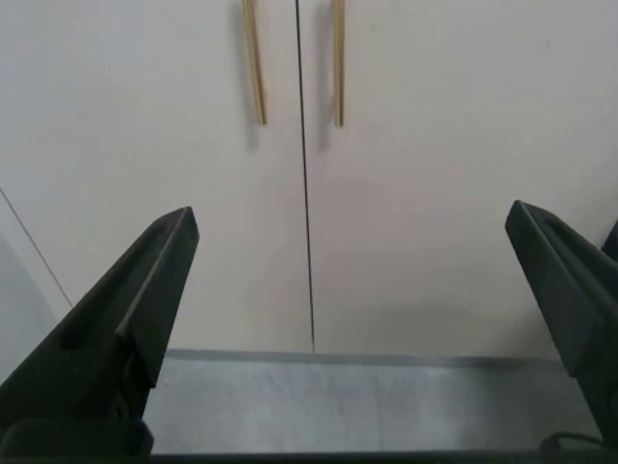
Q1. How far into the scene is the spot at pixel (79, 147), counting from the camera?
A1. approx. 18.1 in

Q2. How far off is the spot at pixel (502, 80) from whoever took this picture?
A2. approx. 15.7 in

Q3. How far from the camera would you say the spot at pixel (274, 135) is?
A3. approx. 17.5 in

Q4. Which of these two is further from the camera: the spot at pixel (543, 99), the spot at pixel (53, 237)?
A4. the spot at pixel (53, 237)

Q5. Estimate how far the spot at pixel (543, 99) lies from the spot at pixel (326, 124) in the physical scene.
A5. approx. 8.6 in

